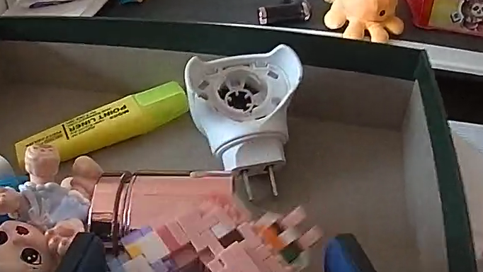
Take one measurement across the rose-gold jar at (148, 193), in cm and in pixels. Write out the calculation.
Physical size ~ 4.7 cm
Endpoints: (88, 218), (205, 171)
Apparent size = sqrt((205 - 88)**2 + (218 - 171)**2) = 126 px
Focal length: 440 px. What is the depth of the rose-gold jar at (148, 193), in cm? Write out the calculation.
Distance from the camera = focal length * physical size / apparent size = 440 * 4.7 / 126 = 16.4 cm
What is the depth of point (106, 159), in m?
0.23
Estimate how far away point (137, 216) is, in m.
0.15
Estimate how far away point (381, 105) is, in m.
0.23
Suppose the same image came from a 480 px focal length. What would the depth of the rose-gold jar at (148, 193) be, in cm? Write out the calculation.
Distance from the camera = focal length * physical size / apparent size = 480 * 4.7 / 126 = 17.9 cm
